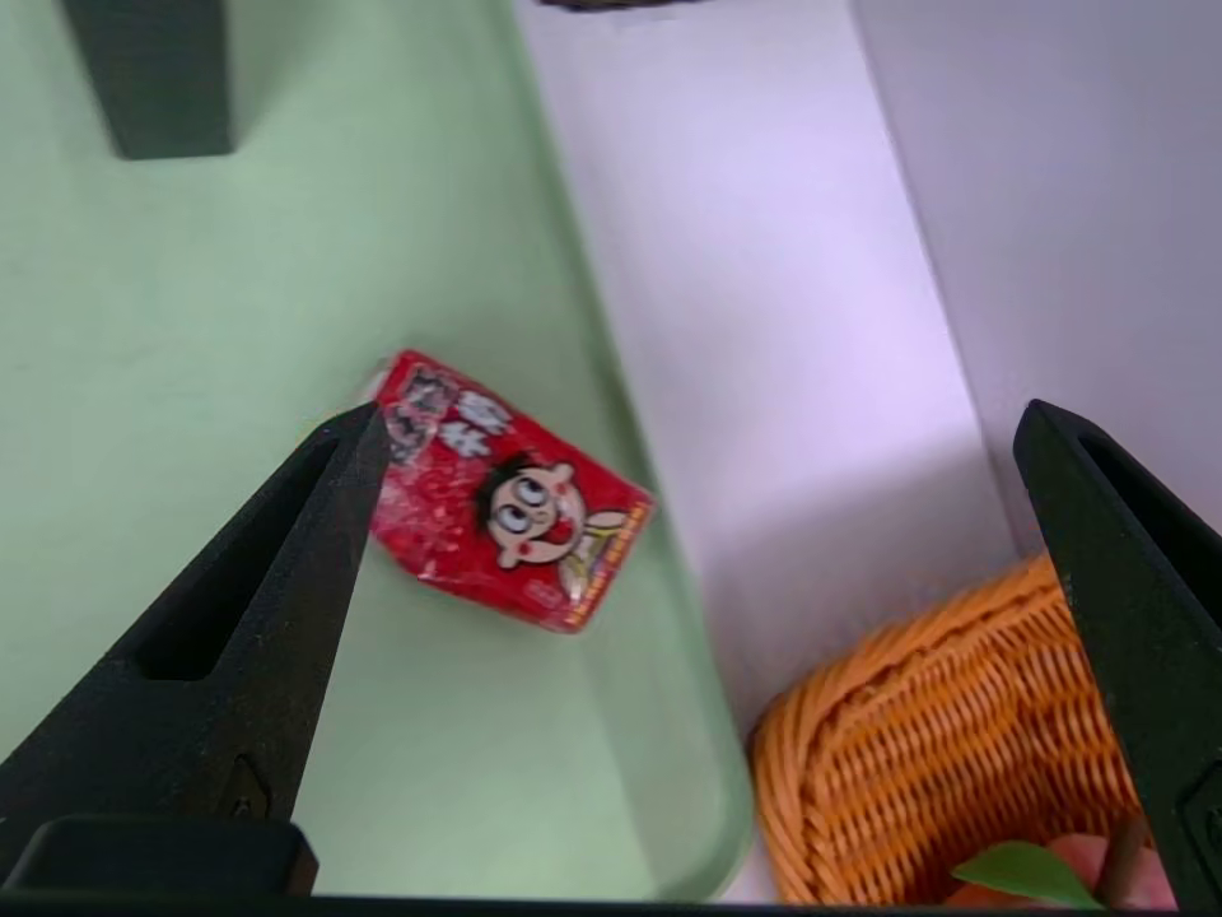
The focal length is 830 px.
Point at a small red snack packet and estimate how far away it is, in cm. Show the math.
Pixel: (511, 520)
Edges: (431, 583), (533, 420)
Apparent span = √((533 − 431)² + (583 − 420)²) = 192 px
Physical span ≈ 5.6 cm
Distance = focal length × physical span / apparent span = 830 × 5.6 / 192 = 24.2 cm
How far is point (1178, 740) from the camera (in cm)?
7.9
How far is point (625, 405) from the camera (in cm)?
28.7
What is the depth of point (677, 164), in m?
0.315
